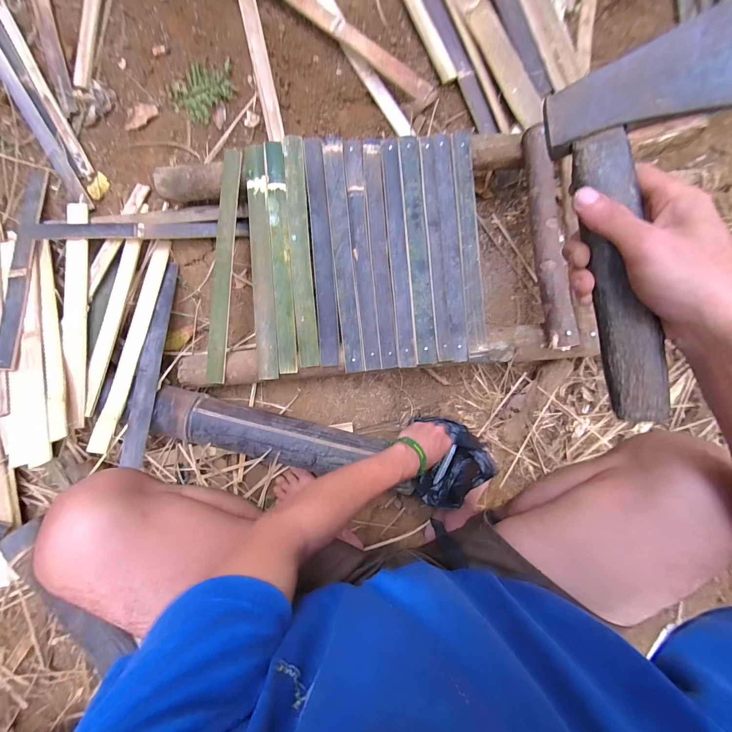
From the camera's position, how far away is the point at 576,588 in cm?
34.3

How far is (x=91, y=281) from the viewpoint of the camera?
597 millimetres

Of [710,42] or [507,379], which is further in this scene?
[507,379]

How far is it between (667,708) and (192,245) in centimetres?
82.4

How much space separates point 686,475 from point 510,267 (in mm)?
506

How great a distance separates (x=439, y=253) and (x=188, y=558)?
56.3 cm

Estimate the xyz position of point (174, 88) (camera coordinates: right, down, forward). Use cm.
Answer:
(-37.6, -54.5, 64.4)

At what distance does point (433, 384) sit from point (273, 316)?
1.155ft

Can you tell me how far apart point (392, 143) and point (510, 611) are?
68.2 centimetres

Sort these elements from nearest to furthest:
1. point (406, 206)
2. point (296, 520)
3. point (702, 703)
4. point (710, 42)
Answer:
point (702, 703) → point (710, 42) → point (296, 520) → point (406, 206)

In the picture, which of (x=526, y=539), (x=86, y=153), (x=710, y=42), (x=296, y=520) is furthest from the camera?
(x=86, y=153)

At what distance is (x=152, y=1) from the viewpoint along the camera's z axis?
2.083 feet

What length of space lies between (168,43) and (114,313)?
540 mm

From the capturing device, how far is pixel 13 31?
0.620 m

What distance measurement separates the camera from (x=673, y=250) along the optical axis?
200mm

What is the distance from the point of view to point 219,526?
36.6cm

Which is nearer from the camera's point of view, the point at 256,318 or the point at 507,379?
the point at 256,318

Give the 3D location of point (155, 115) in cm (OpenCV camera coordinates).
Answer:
(-41.4, -49.4, 64.6)

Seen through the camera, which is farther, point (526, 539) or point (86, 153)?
point (86, 153)

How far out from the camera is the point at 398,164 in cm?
58.4

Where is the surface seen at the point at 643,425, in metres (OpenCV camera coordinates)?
(0.591, 0.127, 0.698)

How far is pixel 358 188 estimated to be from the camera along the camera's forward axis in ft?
1.905

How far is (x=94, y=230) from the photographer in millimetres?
600
